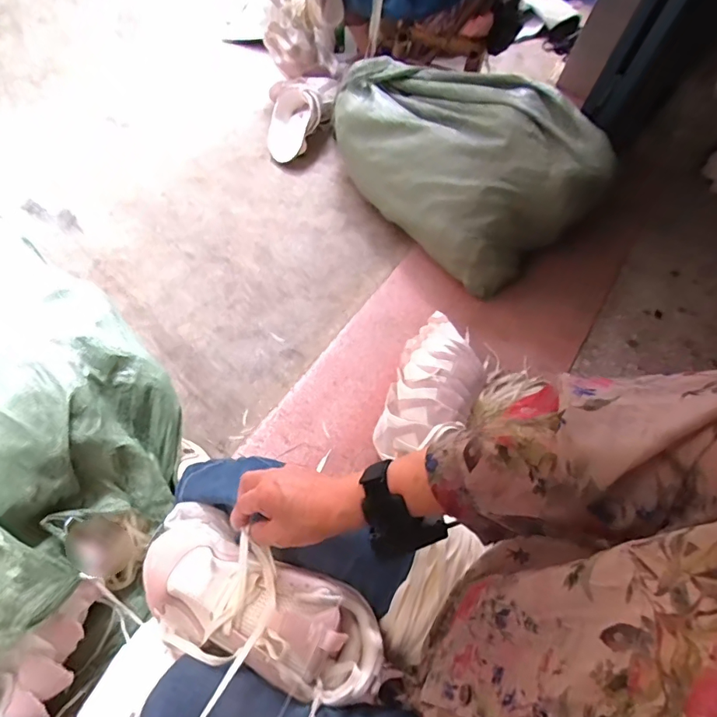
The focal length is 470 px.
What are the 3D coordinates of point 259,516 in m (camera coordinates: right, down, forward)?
(-0.092, 0.146, 0.431)

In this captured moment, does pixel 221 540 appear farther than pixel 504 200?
No

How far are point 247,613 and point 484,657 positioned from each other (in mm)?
208

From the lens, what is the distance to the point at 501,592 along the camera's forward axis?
12.82 inches

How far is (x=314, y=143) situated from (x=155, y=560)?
4.535 ft

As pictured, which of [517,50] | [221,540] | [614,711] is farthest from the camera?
[517,50]

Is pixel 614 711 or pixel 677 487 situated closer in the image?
pixel 614 711

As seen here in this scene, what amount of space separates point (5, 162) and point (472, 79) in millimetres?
1393

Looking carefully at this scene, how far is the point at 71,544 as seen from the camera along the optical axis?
684mm

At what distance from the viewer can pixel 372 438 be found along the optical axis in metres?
0.964

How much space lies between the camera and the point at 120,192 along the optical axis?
137.2cm

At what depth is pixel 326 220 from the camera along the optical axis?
136.6 cm

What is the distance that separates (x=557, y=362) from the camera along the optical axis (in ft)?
3.734

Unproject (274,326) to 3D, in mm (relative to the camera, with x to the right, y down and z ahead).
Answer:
(-203, -78, 1133)

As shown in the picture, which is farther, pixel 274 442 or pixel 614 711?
pixel 274 442

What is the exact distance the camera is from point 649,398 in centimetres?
29.3

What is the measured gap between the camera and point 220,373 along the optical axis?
104.5cm

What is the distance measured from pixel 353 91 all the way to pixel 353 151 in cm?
17.3

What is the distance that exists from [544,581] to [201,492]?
0.473 meters

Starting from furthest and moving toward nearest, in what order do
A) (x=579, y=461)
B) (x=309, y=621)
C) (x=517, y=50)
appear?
1. (x=517, y=50)
2. (x=309, y=621)
3. (x=579, y=461)

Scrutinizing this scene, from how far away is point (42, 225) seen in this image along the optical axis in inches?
50.04

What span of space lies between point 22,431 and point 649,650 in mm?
754

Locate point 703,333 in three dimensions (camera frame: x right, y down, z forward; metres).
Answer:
(0.912, -0.067, 1.233)
